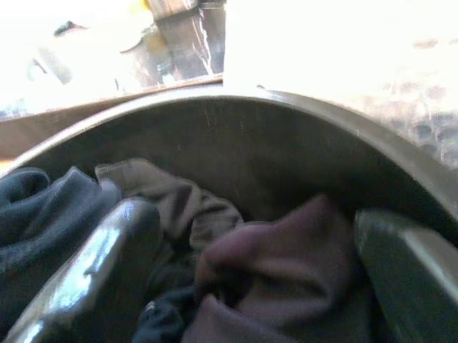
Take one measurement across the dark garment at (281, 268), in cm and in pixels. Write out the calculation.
Physical size ≈ 6.4 cm
Endpoints: (197, 269), (362, 268)
Size in pixels = sqrt((362 - 197)^2 + (269 - 268)^2) = 165 px
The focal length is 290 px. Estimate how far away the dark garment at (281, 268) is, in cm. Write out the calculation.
Distance = focal length * physical size / size in pixels = 290 * 6.4 / 165 = 11.2 cm
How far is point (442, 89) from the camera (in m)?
0.122
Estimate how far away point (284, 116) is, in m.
0.136
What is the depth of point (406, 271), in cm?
7.3
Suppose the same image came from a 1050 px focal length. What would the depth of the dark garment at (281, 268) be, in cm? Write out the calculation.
Distance = focal length * physical size / size in pixels = 1050 * 6.4 / 165 = 40.7 cm
